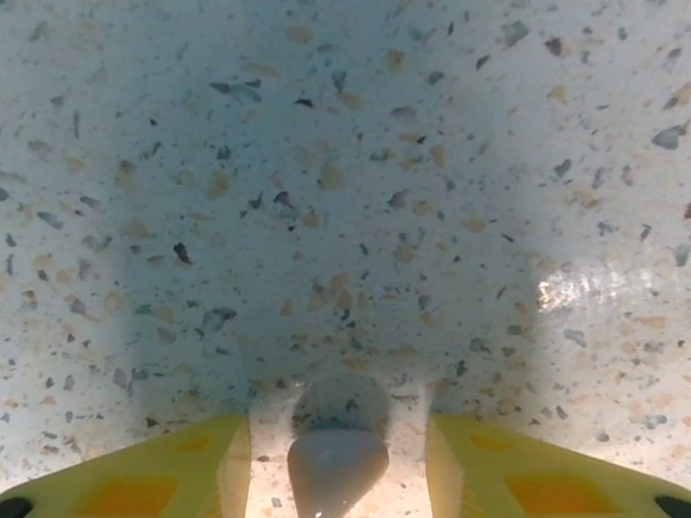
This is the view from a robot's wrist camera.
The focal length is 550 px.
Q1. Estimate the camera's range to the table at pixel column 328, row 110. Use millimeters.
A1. 74mm

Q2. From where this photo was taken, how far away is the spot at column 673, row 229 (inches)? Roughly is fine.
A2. 3in

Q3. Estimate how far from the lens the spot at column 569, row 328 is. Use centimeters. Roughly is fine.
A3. 9cm

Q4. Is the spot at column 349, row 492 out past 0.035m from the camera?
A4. Yes

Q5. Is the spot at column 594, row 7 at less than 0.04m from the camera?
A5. No

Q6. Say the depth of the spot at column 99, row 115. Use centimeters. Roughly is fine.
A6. 7cm

